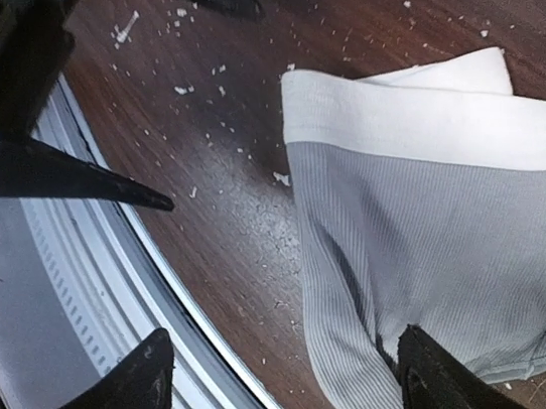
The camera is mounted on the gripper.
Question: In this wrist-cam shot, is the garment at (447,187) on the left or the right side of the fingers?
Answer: Right

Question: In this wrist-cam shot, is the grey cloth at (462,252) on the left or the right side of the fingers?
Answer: Right

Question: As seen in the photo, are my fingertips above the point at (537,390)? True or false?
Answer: True

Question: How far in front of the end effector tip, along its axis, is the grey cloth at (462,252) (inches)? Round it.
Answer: 2 in

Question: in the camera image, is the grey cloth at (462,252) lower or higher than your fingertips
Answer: Higher

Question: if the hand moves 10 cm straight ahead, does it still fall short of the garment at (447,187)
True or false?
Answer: False

